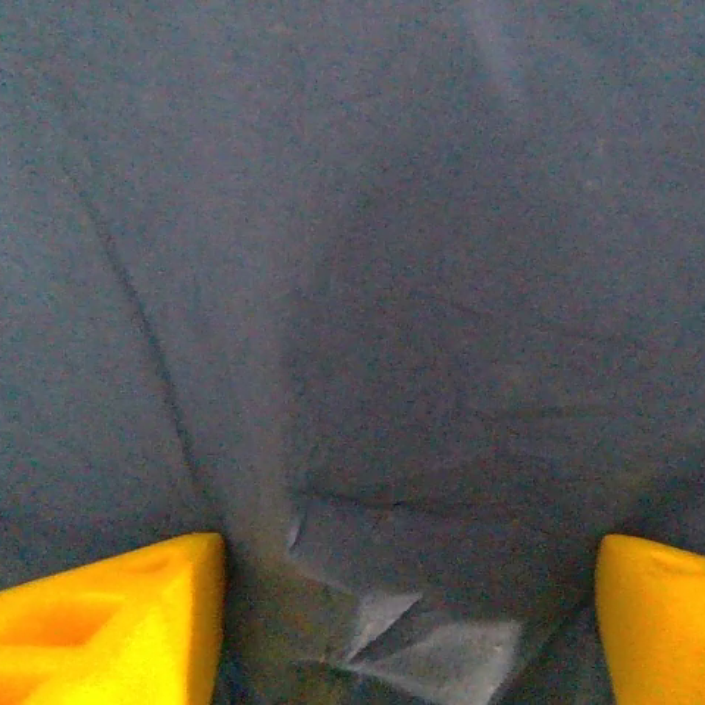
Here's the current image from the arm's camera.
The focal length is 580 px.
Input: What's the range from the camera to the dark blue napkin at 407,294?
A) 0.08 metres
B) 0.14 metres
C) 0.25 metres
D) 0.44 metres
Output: A
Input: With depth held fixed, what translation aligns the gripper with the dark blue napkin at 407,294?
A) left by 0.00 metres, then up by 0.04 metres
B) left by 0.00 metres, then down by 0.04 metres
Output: A
